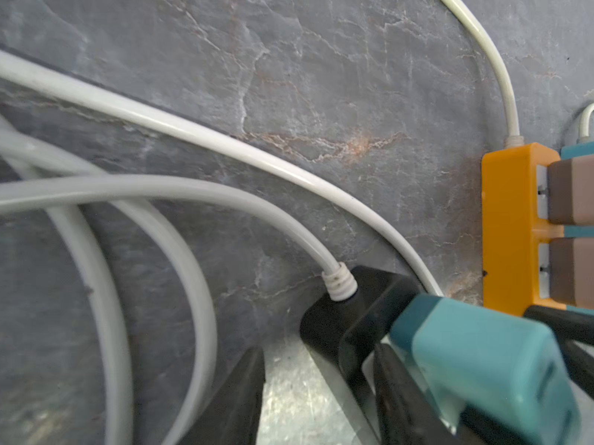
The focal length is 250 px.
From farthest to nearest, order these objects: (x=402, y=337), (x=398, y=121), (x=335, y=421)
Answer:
(x=398, y=121) → (x=335, y=421) → (x=402, y=337)

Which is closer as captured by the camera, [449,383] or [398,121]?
[449,383]

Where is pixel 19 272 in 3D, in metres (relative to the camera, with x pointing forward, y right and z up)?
(0.082, -0.083, -0.014)

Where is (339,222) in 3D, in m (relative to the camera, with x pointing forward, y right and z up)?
(0.128, 0.022, 0.000)

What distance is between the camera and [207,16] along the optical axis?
10.5cm

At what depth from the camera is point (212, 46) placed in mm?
106

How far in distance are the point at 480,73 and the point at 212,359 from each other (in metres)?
0.252

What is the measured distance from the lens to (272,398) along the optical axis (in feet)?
0.366

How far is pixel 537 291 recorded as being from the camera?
0.497 ft

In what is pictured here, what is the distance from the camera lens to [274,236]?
0.114m

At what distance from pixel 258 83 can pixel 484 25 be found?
0.208 meters

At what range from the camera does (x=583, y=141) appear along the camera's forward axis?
0.249 meters

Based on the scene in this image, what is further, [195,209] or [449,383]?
[195,209]

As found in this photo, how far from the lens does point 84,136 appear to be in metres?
0.088

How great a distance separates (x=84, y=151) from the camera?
88 mm

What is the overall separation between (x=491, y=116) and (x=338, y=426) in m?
0.231

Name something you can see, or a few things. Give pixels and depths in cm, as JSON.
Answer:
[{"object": "teal two-port USB plug", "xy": [485, 370], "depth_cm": 6.6}, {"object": "orange strip", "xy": [512, 231], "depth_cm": 16.1}]

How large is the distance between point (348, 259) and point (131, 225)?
95 millimetres
